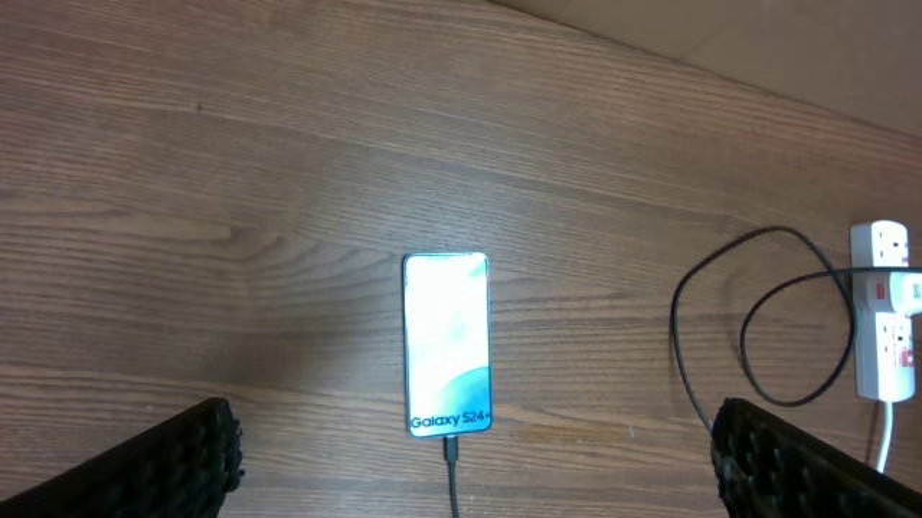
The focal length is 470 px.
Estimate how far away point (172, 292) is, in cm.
36.0
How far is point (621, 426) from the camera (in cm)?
46.0
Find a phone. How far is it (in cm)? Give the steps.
Pixel: (447, 278)
Opposite edges: (445, 254), (450, 435)
Span in the image = √((450 - 445)² + (435 - 254)²) = 181 px
Actual span ≈ 15.7 cm
Distance = focal length · actual span / span in the image = 470 · 15.7 / 181 = 40.8 cm
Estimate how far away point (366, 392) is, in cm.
39.5
